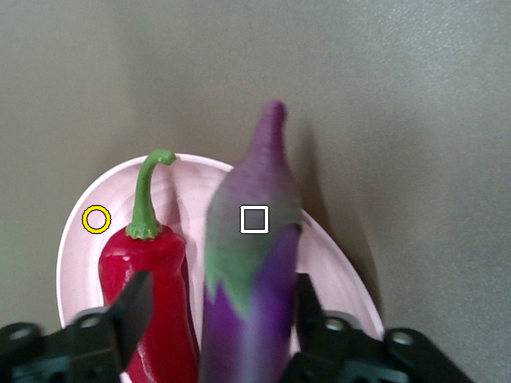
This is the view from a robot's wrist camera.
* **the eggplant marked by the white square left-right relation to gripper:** Right.
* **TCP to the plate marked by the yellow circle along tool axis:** 46 millimeters.
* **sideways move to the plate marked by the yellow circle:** Left 77 millimeters.
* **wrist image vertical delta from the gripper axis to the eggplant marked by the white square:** Up 50 millimeters.
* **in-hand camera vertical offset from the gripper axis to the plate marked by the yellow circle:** Up 28 millimeters.
